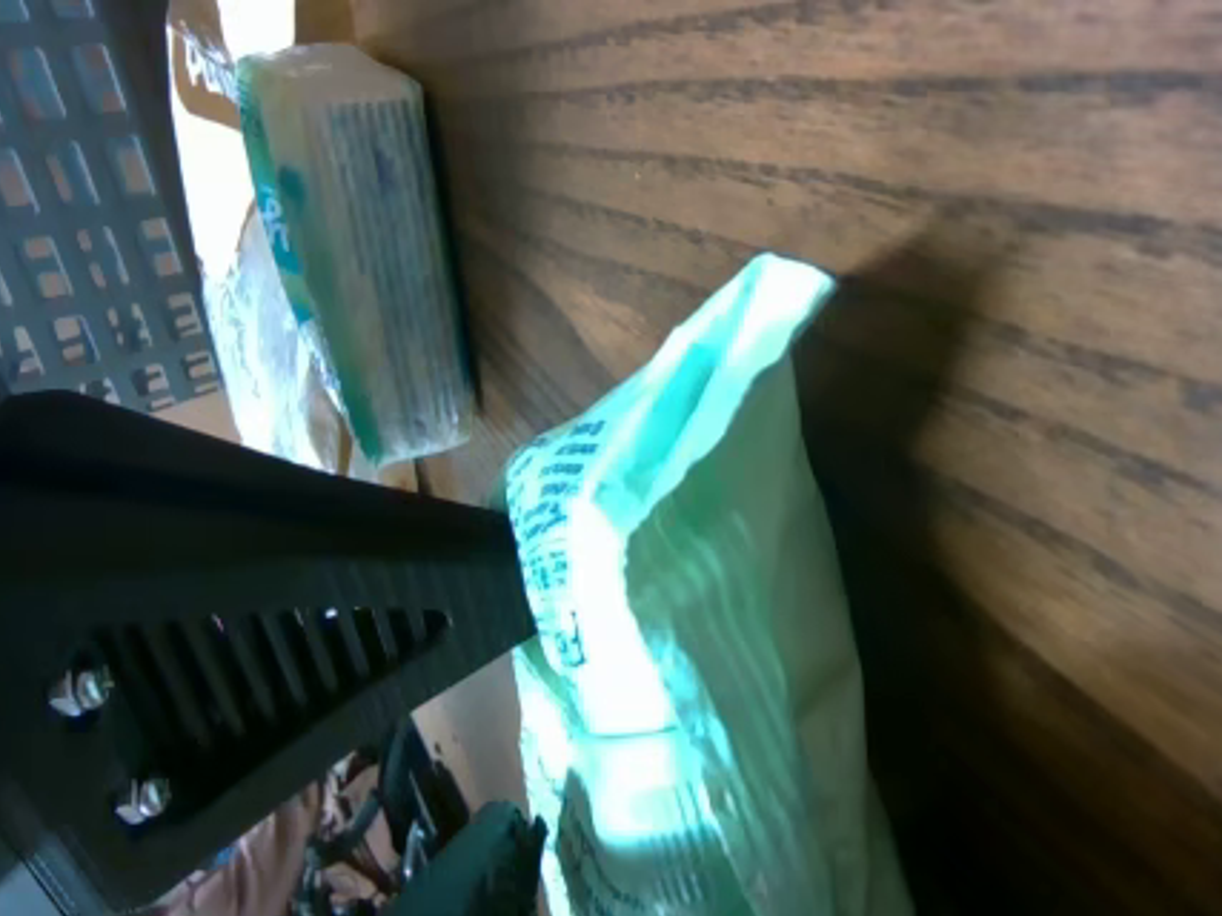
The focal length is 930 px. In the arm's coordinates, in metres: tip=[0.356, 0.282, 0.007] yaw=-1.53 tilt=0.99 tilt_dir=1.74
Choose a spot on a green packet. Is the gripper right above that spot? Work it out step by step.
Green packet: at (722, 877)
Spot straight below the gripper: (734, 850)
Gap right in the image ~ 0.012 m
Gap up in the image ~ 0.014 m, ignoring height (the point only appears below the landing spot because of the viewpoint)
Image right, in the arm's axes = (cos(yaw), sin(yaw)) = (cos(-1.53), sin(-1.53)) = (0.041, -0.999)
Image up, in the arm's axes = (-sin(yaw), cos(yaw)) = (0.999, 0.041)
Move = gap right * image right + gap up * image up = 0.012 * (0.041, -0.999) + 0.014 * (0.999, 0.041) = (0.014, -0.011) m
Target = tip + move = (0.356, 0.282) + (0.014, -0.011) = (0.370, 0.271) m
Length of the move = sqrt(0.014**2 + (-0.011)**2) = 0.018 m
Lined up (within 0.02 m)? 0.018 < 0.02, so yes
